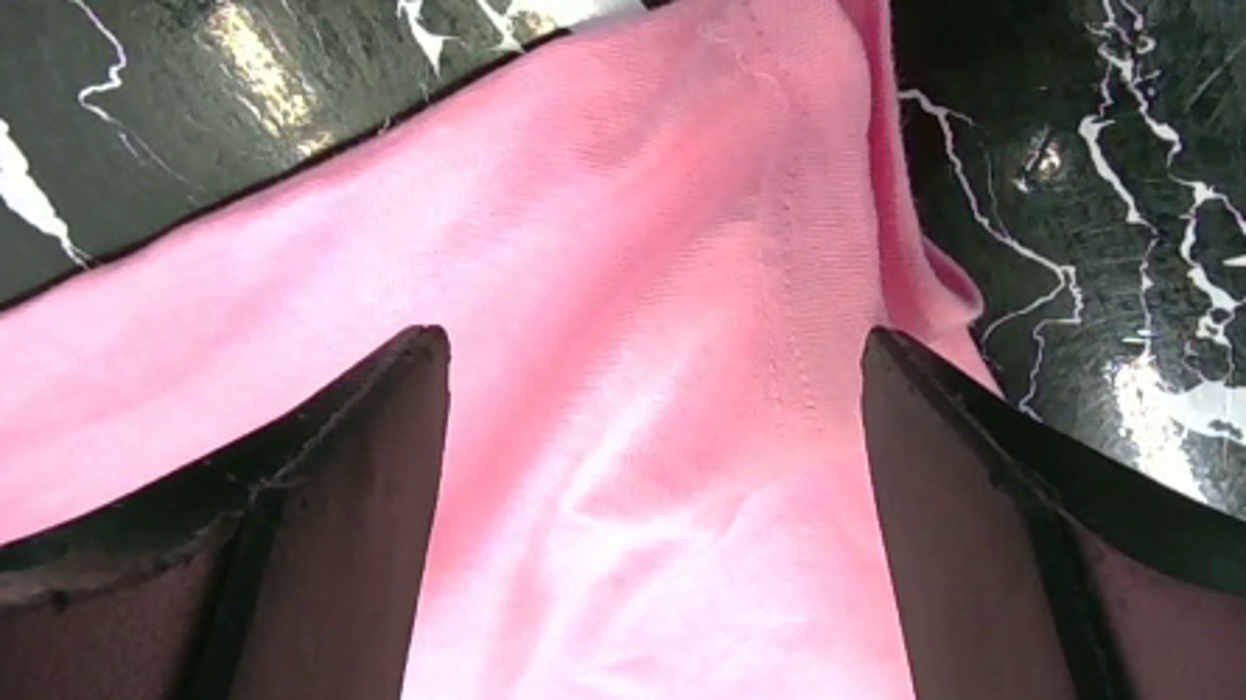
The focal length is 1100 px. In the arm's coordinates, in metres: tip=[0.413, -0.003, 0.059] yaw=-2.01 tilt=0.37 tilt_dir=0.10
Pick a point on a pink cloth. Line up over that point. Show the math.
Pink cloth: at (656, 231)
Where the gripper would land: (701, 196)
Gap right in the picture ≈ -0.008 m
Gap up in the picture ≈ -0.008 m
Picture right, in the arm's axes = (cos(yaw), sin(yaw)) = (cos(-2.01), sin(-2.01)) = (-0.425, -0.905)
Picture up, in the arm's axes = (-sin(yaw), cos(yaw)) = (0.905, -0.425)
Move = gap right × picture right + gap up × picture up = -0.008 × (-0.425, -0.905) + (-0.008) × (0.905, -0.425) = (-0.004, 0.011) m
Goal = tip + move = (0.413, -0.003) + (-0.004, 0.011) = (0.409, 0.008) m
Length of the move = √((-0.004)² + 0.011²) = 0.012 m
Lined up already (within 0.02 m)? 0.012 < 0.02, so yes
